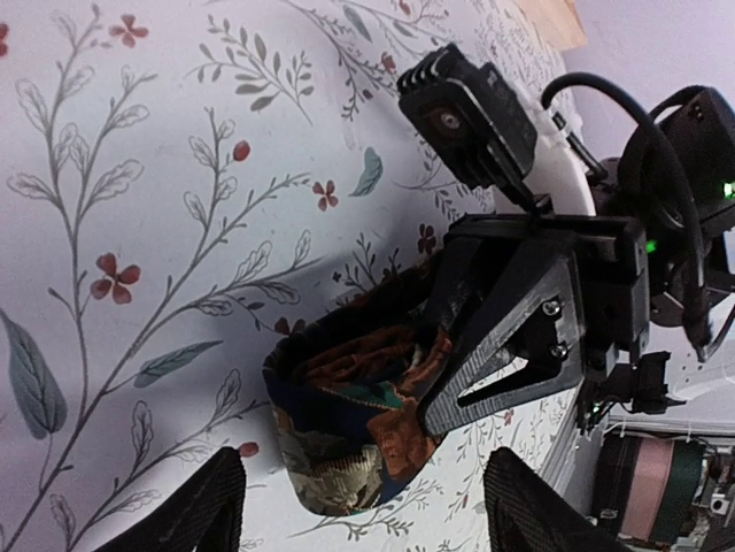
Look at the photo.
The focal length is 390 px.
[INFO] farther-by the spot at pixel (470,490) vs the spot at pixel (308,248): 3.5 in
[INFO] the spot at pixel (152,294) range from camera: 3.9 in
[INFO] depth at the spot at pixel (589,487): 24.7 in
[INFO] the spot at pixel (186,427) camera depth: 4.0 in
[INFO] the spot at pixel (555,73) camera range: 18.5 in
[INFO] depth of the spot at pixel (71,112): 3.2 in
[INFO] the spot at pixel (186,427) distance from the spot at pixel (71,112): 3.8 in
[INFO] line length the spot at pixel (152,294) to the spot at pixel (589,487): 33.8 in
